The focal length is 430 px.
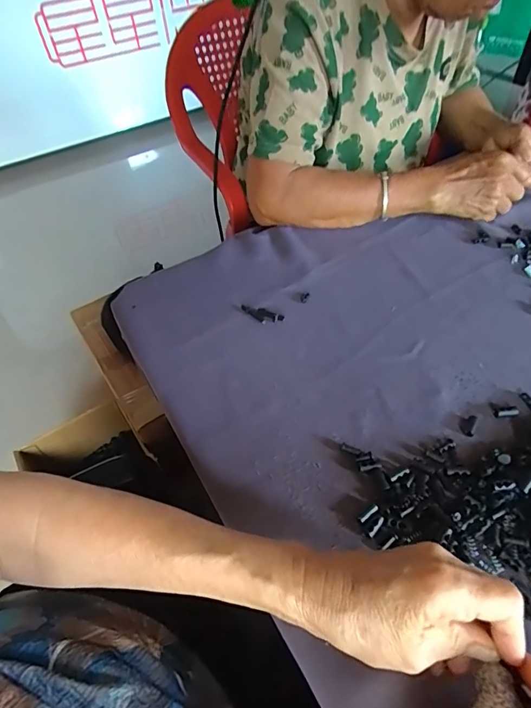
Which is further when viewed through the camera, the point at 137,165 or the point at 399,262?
the point at 137,165

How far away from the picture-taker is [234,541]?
0.26 meters

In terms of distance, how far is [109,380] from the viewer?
2.776ft

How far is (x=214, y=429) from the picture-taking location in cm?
38.4

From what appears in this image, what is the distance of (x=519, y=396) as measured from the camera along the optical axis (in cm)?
39.6

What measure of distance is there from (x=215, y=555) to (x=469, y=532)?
0.620ft

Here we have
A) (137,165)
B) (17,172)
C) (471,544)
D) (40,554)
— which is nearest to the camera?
(40,554)

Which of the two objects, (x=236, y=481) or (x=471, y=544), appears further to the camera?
(x=236, y=481)

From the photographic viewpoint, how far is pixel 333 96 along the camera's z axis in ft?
1.84

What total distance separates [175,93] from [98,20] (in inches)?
61.16

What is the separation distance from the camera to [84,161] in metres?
2.22

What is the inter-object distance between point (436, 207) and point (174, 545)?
505 millimetres

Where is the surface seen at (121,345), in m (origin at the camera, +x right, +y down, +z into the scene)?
(-0.302, -0.019, 0.903)

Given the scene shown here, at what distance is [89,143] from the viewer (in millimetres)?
2217

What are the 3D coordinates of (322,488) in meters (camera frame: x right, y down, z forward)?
(0.046, 0.109, 0.352)

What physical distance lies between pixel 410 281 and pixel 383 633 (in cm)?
38.6

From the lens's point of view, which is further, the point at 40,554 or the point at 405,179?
the point at 405,179

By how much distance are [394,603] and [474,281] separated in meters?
0.40

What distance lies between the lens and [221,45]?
2.804ft

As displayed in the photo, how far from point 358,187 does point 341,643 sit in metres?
0.49

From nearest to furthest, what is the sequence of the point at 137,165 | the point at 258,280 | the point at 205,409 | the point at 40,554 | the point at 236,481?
the point at 40,554 < the point at 236,481 < the point at 205,409 < the point at 258,280 < the point at 137,165

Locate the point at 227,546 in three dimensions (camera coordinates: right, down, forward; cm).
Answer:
(-2.3, 11.5, 25.9)

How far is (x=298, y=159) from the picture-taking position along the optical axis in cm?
55.8
